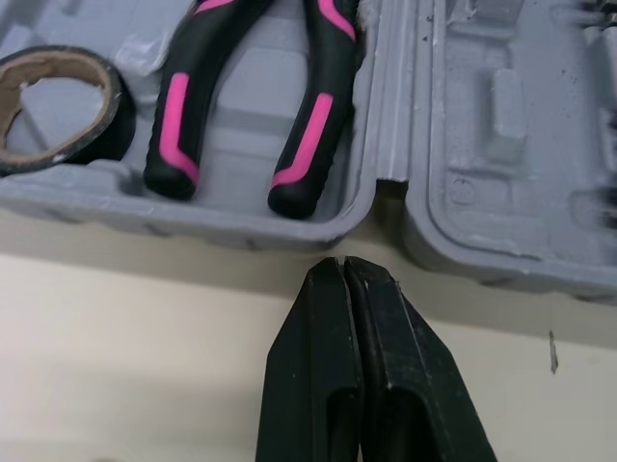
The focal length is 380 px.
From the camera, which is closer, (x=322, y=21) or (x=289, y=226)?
(x=289, y=226)

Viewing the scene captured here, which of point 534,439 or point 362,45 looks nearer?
point 534,439

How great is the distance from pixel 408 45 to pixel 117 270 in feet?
0.333

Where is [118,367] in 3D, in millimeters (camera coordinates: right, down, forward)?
(-48, 34, 95)

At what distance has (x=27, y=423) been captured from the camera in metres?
0.090

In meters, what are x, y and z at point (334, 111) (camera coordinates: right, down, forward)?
(0.006, -0.031, 0.098)

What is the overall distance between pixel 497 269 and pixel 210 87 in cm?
9.0

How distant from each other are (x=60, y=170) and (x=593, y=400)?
0.144 meters

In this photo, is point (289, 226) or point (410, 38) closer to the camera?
point (289, 226)

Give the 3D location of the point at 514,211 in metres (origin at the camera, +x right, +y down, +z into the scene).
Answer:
(0.058, -0.006, 0.107)

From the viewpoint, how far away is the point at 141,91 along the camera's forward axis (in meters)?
0.108

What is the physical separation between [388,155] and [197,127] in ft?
0.168

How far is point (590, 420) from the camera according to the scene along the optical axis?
94mm

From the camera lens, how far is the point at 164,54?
0.107 meters

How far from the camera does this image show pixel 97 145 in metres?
0.099

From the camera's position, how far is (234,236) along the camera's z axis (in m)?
0.090

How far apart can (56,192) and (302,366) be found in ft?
0.224

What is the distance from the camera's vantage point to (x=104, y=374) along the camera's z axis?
0.310 ft

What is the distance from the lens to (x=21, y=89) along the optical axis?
0.108 m

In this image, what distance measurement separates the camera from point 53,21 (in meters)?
0.121

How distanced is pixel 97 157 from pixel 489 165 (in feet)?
0.356
